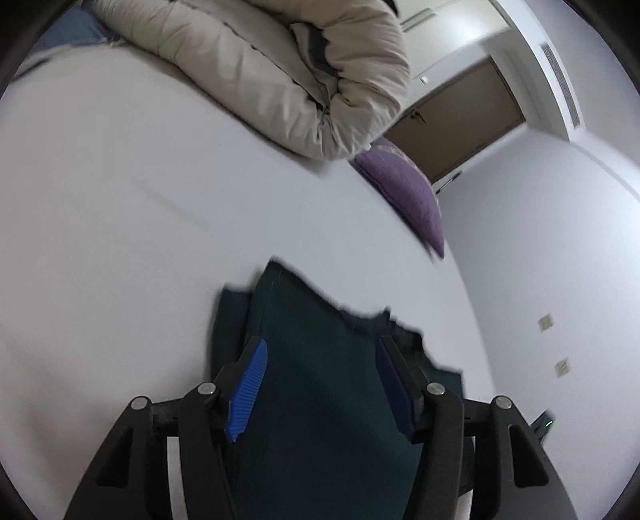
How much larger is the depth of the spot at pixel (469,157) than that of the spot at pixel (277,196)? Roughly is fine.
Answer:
184 cm
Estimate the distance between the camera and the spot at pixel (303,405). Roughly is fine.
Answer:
18 cm
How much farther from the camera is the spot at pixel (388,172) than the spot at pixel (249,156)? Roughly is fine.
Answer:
35 cm
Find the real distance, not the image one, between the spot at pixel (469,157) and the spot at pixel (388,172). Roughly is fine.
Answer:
235 cm
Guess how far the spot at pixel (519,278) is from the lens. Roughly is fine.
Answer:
131 cm
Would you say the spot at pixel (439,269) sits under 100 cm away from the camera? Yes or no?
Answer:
yes
